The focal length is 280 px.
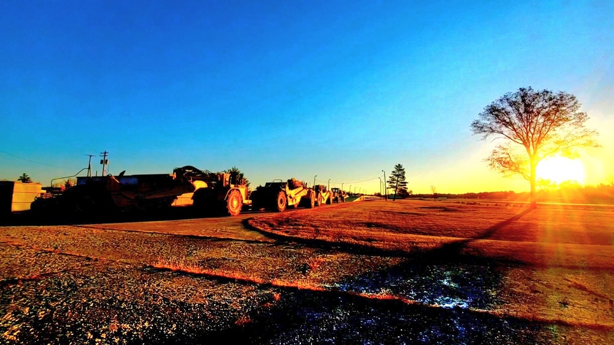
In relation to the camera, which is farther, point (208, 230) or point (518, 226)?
point (518, 226)

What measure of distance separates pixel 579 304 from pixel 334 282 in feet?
8.85

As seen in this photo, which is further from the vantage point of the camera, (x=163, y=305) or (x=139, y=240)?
(x=139, y=240)

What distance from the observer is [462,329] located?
7.75 ft

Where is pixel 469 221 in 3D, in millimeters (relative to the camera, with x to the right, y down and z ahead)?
(6725, 2047, 11422)

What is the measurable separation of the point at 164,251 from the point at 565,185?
232 ft

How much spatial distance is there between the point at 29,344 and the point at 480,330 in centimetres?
347

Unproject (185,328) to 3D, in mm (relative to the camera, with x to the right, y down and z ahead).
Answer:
(-975, 1257, 2219)

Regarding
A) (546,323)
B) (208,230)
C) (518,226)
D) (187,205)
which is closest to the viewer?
(546,323)

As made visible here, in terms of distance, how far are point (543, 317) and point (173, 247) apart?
5.62 metres

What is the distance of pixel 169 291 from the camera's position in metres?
3.00

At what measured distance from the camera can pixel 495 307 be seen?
2.87 metres

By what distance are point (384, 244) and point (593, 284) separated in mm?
3159

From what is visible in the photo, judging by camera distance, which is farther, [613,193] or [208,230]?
[613,193]

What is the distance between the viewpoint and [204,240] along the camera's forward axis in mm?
6137

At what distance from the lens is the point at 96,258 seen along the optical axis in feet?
14.3

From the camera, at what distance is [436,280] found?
12.6 ft

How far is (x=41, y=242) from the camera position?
5.45 metres

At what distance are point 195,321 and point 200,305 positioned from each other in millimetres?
359

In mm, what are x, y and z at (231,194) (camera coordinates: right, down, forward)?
(-3664, 1083, 13328)

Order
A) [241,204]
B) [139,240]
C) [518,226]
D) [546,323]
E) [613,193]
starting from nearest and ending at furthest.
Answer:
[546,323] < [139,240] < [518,226] < [241,204] < [613,193]

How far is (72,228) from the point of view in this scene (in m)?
7.63

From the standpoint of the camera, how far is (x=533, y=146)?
766 inches
